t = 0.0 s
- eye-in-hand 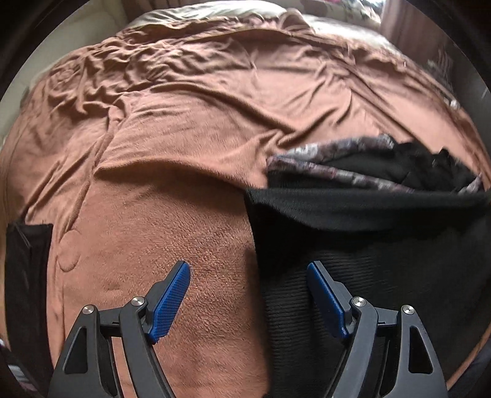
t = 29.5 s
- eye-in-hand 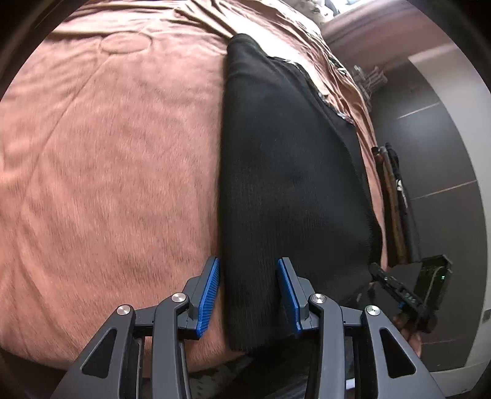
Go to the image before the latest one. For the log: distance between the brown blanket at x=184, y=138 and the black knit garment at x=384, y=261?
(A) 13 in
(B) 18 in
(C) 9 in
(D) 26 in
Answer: (C)
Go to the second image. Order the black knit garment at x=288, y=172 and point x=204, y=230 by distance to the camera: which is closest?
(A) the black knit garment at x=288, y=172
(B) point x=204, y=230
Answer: (B)
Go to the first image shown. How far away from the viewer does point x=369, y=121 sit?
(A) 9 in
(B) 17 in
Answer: (A)
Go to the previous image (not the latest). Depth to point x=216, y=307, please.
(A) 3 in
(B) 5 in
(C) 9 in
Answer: (B)
